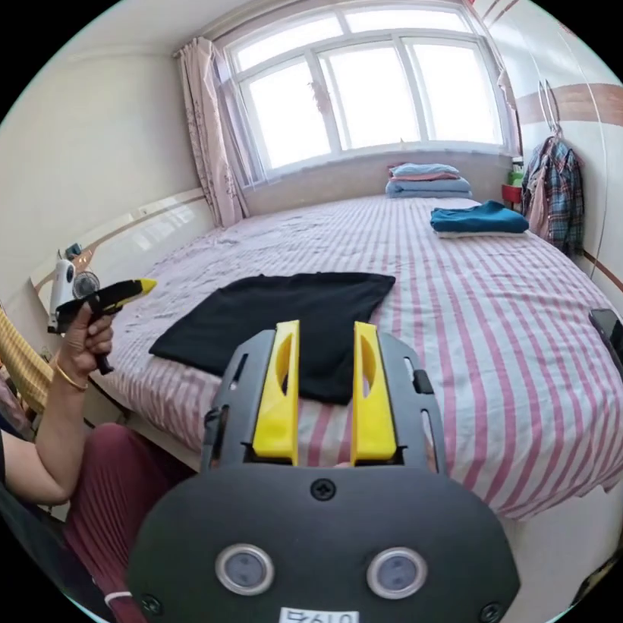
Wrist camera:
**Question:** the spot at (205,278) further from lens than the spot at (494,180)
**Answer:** no

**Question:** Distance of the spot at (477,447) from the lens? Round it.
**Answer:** Approximately 21 cm.

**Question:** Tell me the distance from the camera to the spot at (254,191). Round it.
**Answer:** Roughly 293 cm.

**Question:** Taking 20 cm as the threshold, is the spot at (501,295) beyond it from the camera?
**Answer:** yes

